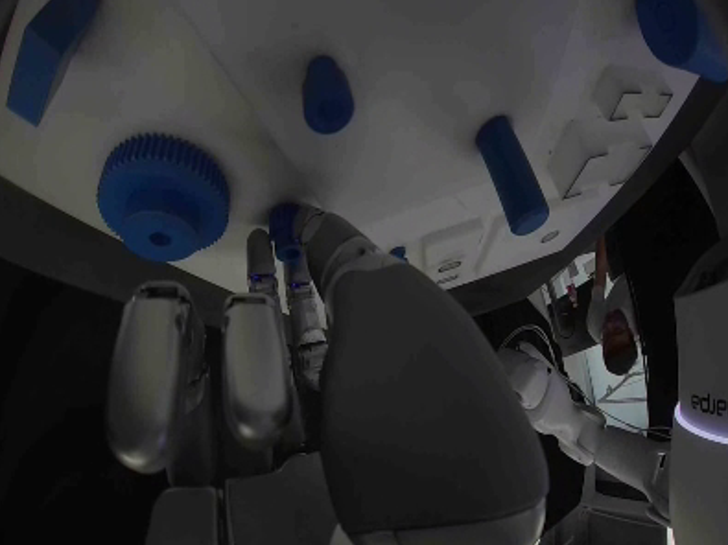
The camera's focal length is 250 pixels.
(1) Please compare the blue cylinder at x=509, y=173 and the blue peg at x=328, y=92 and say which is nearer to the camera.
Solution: the blue peg
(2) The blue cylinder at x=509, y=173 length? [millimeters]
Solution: 38 millimeters
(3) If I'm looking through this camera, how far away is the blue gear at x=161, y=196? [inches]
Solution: 2.9 inches
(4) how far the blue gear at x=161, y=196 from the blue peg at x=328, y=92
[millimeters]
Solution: 70 millimeters
